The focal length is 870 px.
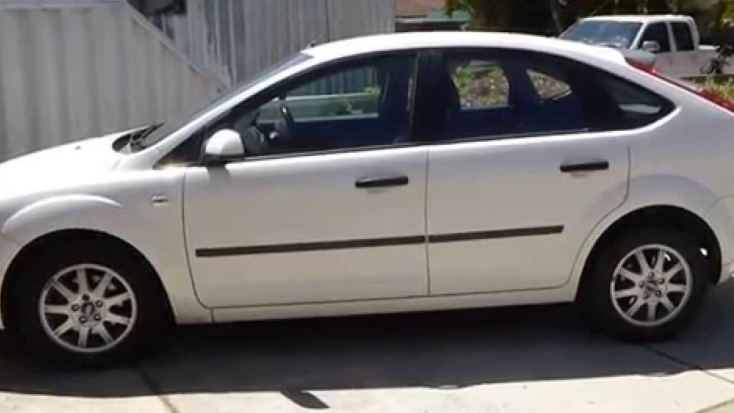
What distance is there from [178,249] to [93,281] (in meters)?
0.45

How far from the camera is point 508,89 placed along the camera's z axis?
434cm

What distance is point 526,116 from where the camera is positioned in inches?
168

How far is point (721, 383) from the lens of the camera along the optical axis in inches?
154

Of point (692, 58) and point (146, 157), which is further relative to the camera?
point (692, 58)

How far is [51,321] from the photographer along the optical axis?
420cm

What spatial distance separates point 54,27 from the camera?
6.46m

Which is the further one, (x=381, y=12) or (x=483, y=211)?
(x=381, y=12)

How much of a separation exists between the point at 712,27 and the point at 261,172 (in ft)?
85.0

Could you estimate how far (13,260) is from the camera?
4131mm

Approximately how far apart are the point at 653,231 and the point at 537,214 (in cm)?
60

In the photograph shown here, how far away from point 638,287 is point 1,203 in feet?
10.2

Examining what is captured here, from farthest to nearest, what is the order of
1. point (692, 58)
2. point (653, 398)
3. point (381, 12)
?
1. point (692, 58)
2. point (381, 12)
3. point (653, 398)

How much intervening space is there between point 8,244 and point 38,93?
8.72ft

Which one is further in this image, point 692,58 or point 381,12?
point 692,58

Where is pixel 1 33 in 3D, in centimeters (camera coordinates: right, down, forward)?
(-256, -122, 623)

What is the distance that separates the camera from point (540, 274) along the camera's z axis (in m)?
4.26

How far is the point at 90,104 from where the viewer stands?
6.72m

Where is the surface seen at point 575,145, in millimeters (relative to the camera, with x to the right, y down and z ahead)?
(1009, -296, 4162)

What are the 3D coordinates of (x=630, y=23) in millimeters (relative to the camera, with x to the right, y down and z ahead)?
(4934, -3437, 16061)

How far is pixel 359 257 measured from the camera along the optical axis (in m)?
4.16

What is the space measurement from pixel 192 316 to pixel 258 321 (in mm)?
634

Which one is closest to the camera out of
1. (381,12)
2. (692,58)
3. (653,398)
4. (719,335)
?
(653,398)
